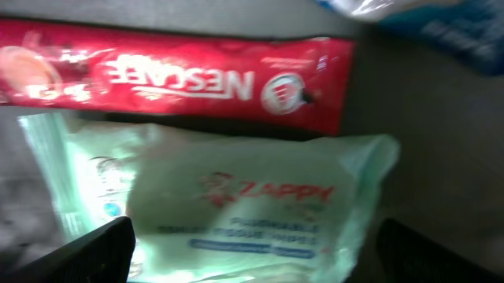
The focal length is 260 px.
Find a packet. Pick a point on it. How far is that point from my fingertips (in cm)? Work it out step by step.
Where the fingertips would meet: at (251, 232), depth ≈ 9.5 cm
Packet: at (249, 207), depth ≈ 9.3 cm
Ahead = object depth − fingertip depth = 9.3 − 9.5 = -0.2 cm
Right of the fingertips ≈ -0.1 cm
Down from the fingertips ≈ -1.0 cm
Total distance = √(ahead² + right² + down²) = √((-0.2)² + (-0.1)² + (-1.0)²) = 1.0 cm
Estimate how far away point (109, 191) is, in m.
0.091
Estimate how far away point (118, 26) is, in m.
0.085
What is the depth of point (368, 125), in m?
0.105
